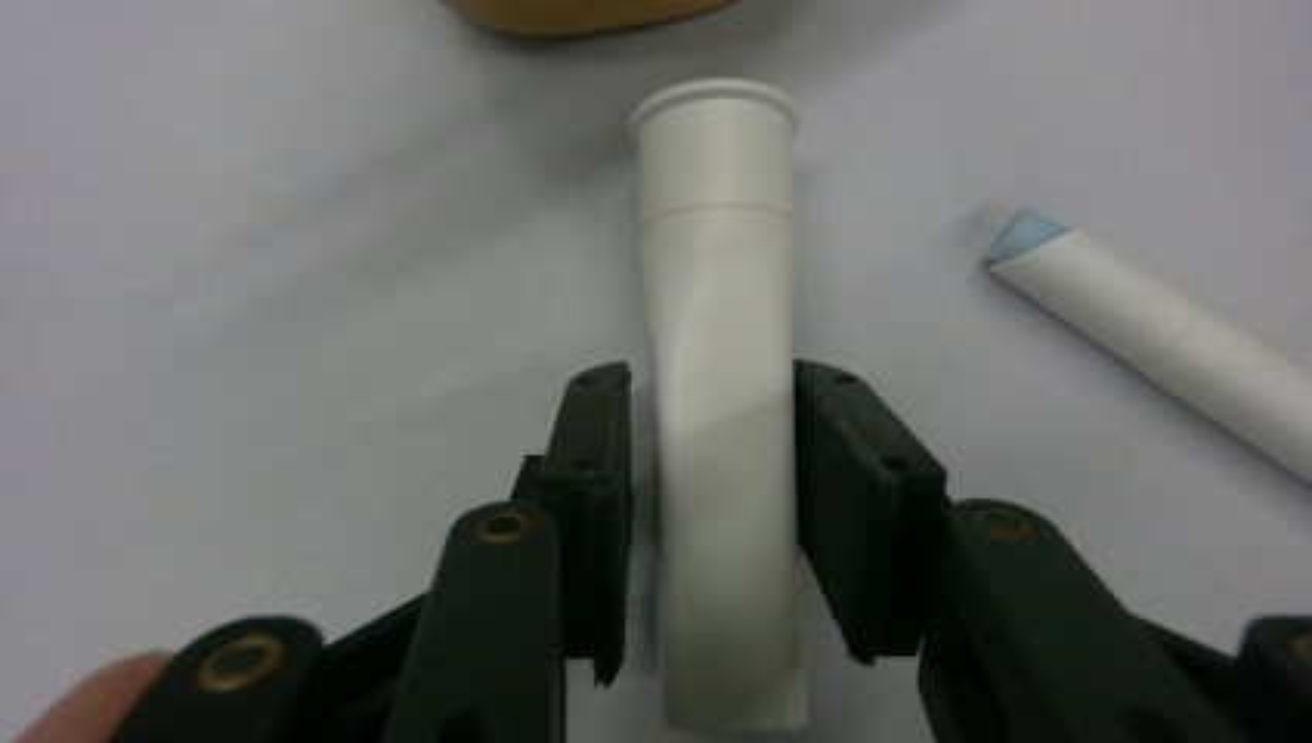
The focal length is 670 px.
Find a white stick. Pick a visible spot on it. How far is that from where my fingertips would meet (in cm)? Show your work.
Where the fingertips would meet: pixel (716, 410), depth ≈ 11.2 cm
White stick: pixel (1155, 351), depth ≈ 10.4 cm
Forward = object depth - fingertip depth = 10.4 - 11.2 = -0.8 cm
Right of the fingertips ≈ 6.8 cm
Down from the fingertips ≈ -1.0 cm
Distance = √(forward² + right² + down²) = √((-0.8)² + 6.8² + (-1.0)²) = 6.9 cm
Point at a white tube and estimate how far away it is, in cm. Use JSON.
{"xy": [719, 385], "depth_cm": 8.2}
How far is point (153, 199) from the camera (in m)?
0.127
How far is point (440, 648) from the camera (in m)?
0.054
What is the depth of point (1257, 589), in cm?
10.7
